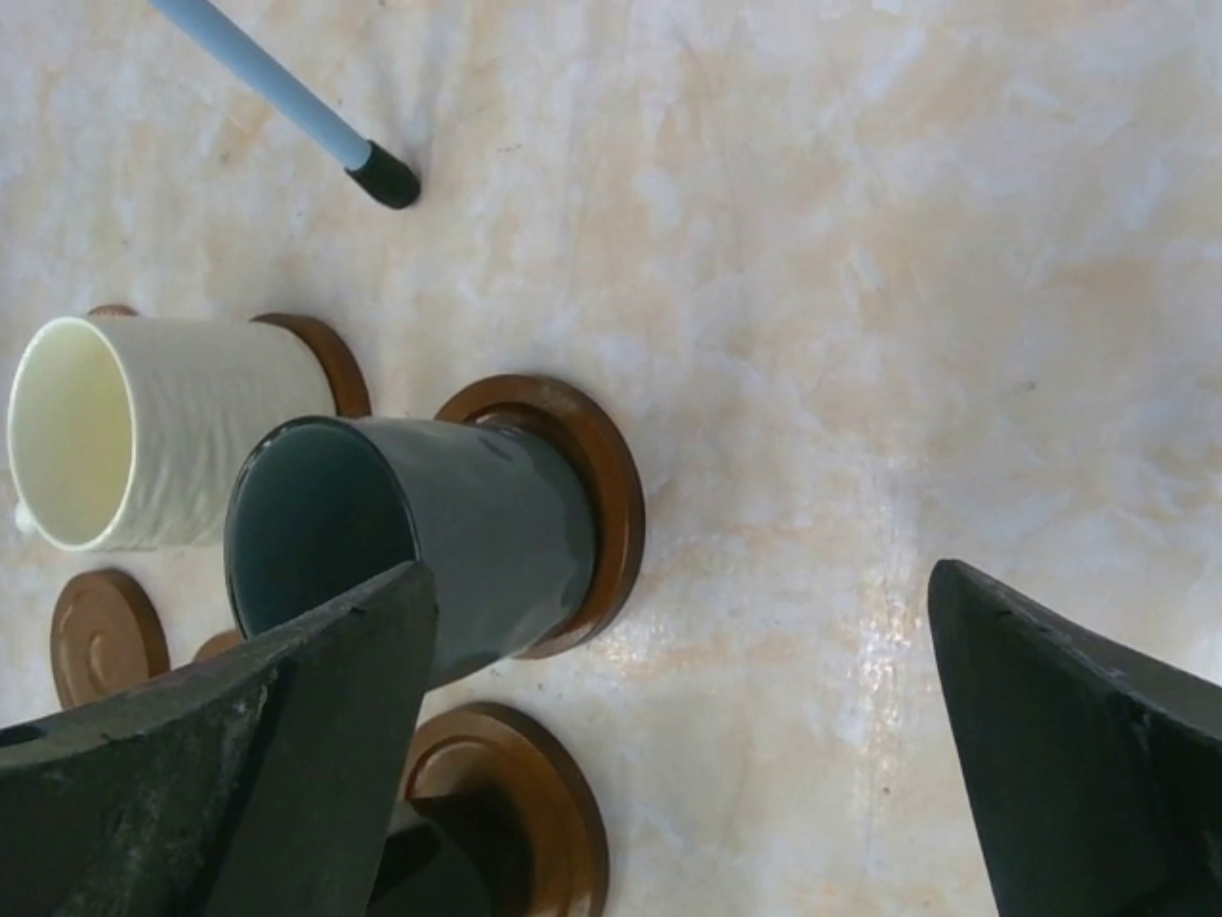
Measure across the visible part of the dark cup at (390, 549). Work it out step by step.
Real span ≈ 11.8 cm
Endpoints: (225, 530), (591, 573)
Apparent span = sqrt((591 - 225)^2 + (573 - 530)^2) = 369 px
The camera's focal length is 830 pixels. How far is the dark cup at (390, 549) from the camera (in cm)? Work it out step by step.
Distance from the camera = focal length * real span / apparent span = 830 * 11.8 / 369 = 26.5 cm
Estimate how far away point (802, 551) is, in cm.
27.3
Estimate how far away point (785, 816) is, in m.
0.280
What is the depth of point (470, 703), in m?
0.342
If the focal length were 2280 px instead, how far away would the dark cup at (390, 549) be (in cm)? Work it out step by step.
Distance from the camera = focal length * real span / apparent span = 2280 * 11.8 / 369 = 72.9 cm
